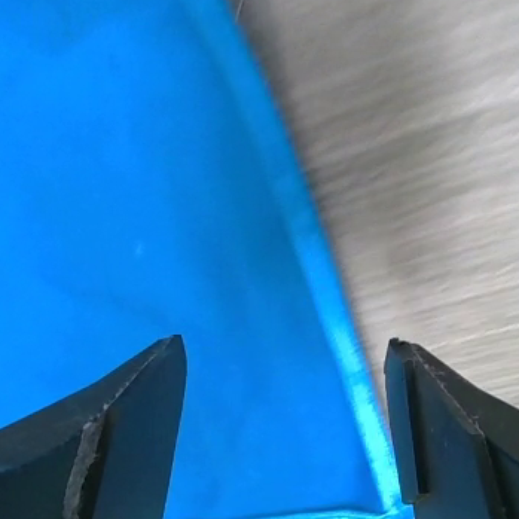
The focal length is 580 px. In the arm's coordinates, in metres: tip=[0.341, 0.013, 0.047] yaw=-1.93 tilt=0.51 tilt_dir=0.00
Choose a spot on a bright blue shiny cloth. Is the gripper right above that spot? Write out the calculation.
Bright blue shiny cloth: at (61, 186)
Going straight down, the gripper lands at: (309, 301)
Error right in the picture ~ -0.077 m
Error up in the picture ~ 0.033 m
Picture right, in the arm's axes = (cos(yaw), sin(yaw)) = (cos(-1.93), sin(-1.93)) = (-0.352, -0.936)
Picture up, in the arm's axes = (-sin(yaw), cos(yaw)) = (0.936, -0.352)
Move = error right * picture right + error up * picture up = -0.077 * (-0.352, -0.936) + 0.033 * (0.936, -0.352) = (0.058, 0.060) m
Goal = tip + move = (0.341, 0.013) + (0.058, 0.060) = (0.399, 0.073) m
Length of the move = sqrt(0.058**2 + 0.060**2) = 0.083 m
Lined up (within 0.02 m)? 0.083 >= 0.02, so no
